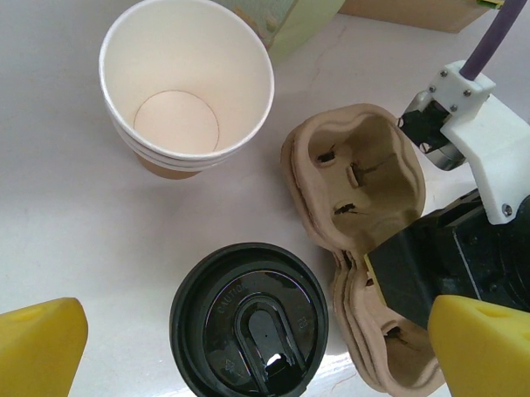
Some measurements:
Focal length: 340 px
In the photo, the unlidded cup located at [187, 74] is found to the left of the gripper.
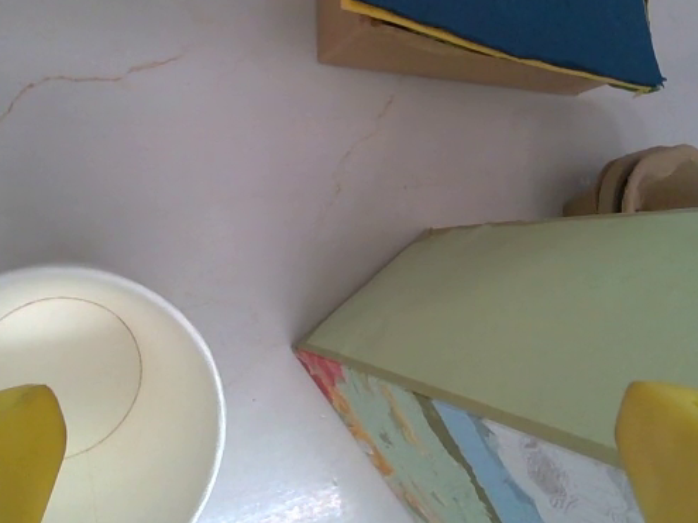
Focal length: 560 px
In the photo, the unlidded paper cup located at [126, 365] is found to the left of the gripper.
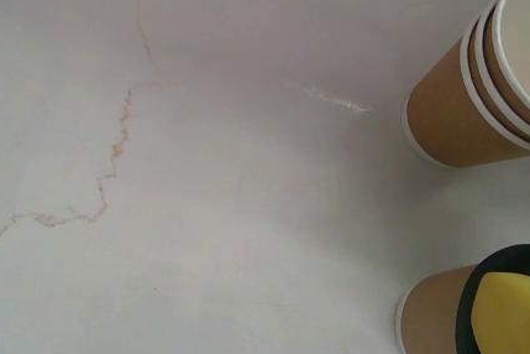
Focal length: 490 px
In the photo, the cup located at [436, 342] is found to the right of the gripper.
